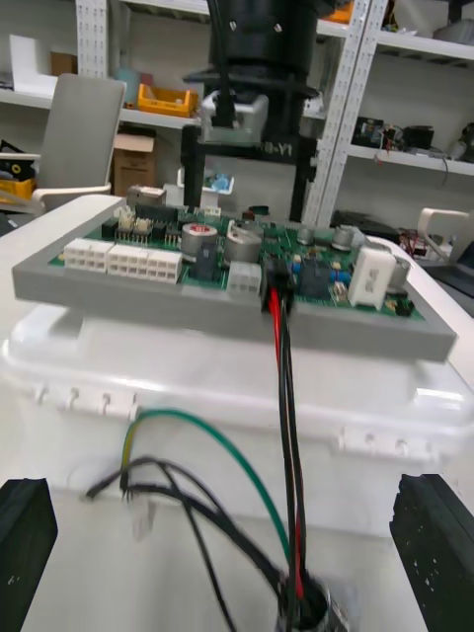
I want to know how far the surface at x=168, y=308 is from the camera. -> Around 16.7 cm.
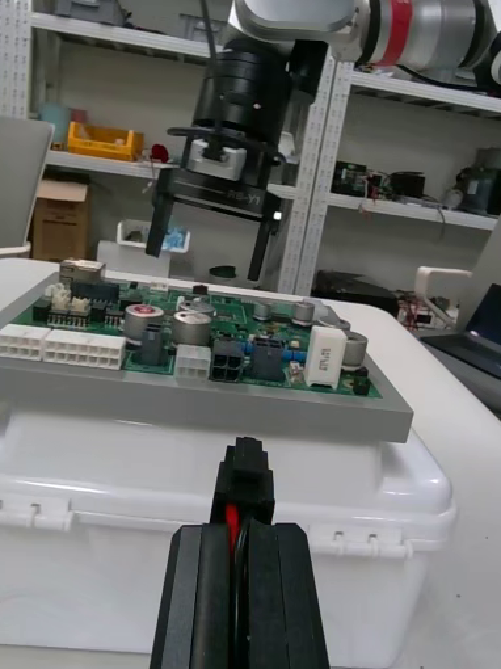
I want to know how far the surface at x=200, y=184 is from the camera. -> Around 43.7 cm.
